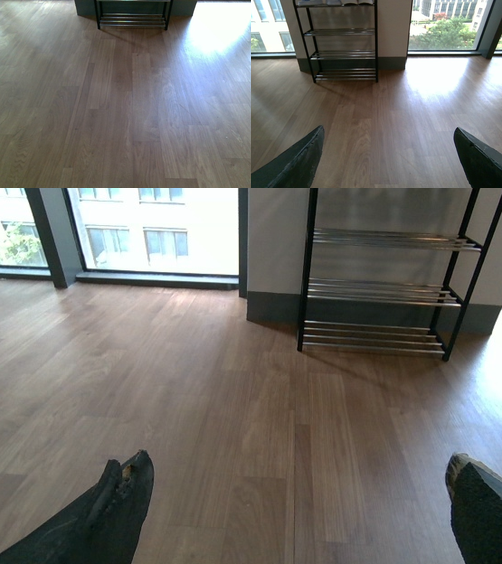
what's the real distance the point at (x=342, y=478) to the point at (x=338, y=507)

The vector from the point at (x=342, y=478) to the point at (x=338, y=507) has a length of 7.1 cm.

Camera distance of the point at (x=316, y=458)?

Measured from the camera, the point at (x=316, y=458) is 76.0 cm away.

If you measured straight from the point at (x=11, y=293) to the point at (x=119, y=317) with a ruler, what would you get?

The estimated distance from the point at (x=119, y=317) to the point at (x=11, y=293) is 64.3 cm.

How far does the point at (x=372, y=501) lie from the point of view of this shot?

The camera is separated from the point at (x=372, y=501) by 66.6 cm.

